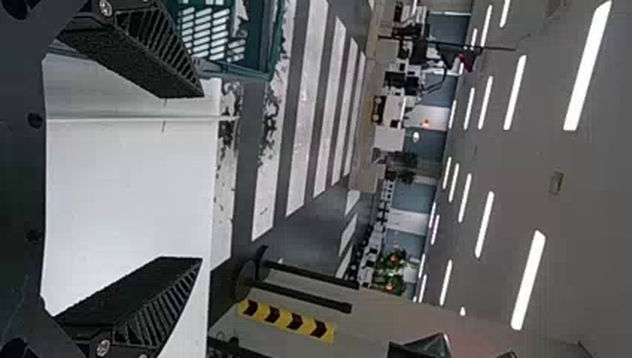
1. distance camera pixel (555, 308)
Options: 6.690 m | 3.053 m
3.053 m
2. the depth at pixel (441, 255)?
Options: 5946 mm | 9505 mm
9505 mm
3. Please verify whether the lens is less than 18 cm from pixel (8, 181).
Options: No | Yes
Yes
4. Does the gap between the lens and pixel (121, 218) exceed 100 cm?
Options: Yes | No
No
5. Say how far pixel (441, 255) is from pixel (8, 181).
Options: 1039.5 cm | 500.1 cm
1039.5 cm
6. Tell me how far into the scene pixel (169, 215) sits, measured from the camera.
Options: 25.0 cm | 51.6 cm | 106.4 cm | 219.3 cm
51.6 cm
